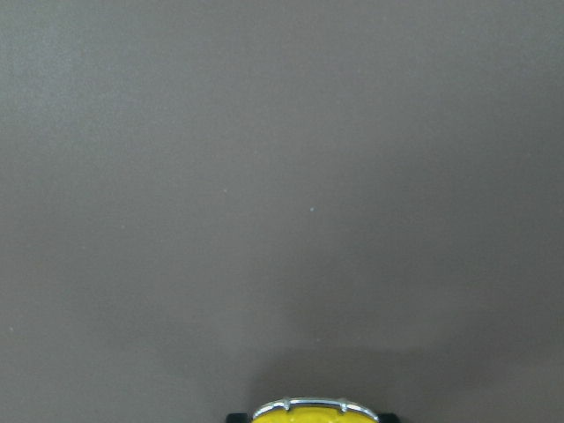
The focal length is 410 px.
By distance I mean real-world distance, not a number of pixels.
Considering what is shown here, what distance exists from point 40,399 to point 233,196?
113mm

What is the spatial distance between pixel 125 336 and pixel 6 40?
0.448ft

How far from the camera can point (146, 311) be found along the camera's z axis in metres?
0.16

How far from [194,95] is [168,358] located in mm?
107

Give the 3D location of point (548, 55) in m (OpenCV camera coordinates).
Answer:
(0.109, -0.064, 0.166)

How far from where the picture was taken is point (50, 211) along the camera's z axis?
16.9cm

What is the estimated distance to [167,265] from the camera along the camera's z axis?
165mm

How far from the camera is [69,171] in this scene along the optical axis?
6.69 inches

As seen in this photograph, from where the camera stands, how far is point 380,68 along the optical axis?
0.17 metres

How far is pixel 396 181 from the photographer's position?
0.539 feet

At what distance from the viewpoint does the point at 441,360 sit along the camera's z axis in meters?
0.16

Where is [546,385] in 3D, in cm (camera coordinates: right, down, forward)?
(10.2, 6.6, 15.6)

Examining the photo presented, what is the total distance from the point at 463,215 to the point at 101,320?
151 mm

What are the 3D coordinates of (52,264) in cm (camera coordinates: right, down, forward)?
(-9.4, 2.1, 16.7)

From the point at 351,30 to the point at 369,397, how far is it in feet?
0.48

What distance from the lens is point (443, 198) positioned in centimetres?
16.3

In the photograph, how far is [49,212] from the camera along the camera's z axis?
169 mm

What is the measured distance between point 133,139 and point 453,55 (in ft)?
0.45
